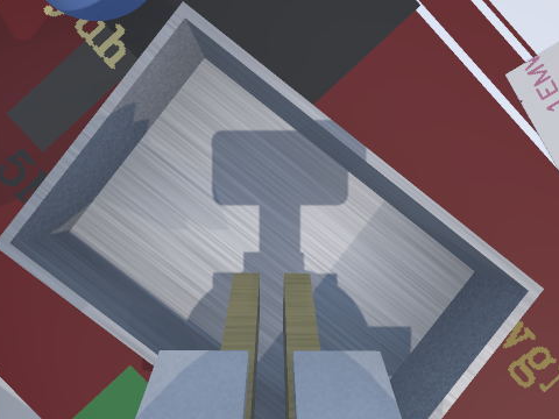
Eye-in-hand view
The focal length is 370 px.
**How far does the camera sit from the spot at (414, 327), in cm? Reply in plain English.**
Looking through the camera, the spot at (414, 327) is about 13.3 centimeters away.

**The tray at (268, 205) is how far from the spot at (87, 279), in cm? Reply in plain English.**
The Euclidean distance from the spot at (87, 279) to the tray at (268, 205) measures 6.2 centimeters.

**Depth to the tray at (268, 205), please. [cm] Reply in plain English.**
The z-distance from the camera to the tray at (268, 205) is 13.1 centimeters.

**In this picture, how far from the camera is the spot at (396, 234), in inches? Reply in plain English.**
The depth of the spot at (396, 234) is 5.2 inches.

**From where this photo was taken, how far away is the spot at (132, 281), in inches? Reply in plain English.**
The spot at (132, 281) is at a depth of 5.2 inches.

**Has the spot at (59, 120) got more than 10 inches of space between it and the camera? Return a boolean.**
False

